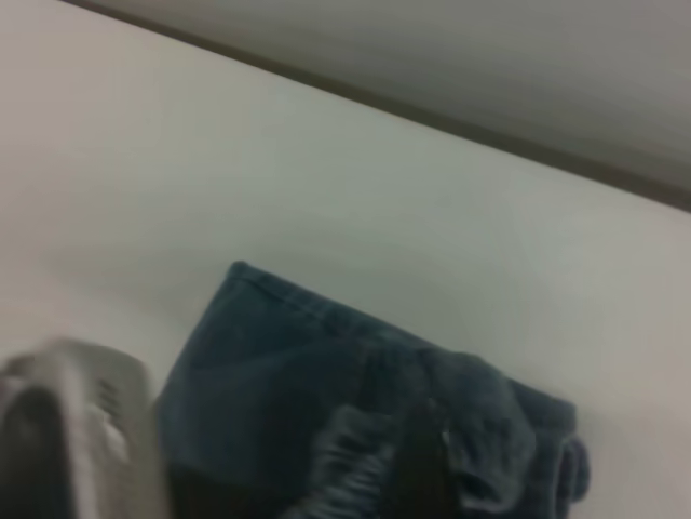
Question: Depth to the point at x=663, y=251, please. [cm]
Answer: 42.2 cm.

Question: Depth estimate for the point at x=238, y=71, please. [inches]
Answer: 20.0 in.

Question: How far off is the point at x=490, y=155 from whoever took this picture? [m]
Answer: 0.458 m.

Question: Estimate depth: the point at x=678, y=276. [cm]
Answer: 41.5 cm.

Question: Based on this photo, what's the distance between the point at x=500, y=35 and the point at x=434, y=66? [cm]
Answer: 6.6 cm.

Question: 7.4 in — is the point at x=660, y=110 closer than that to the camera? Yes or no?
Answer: No.

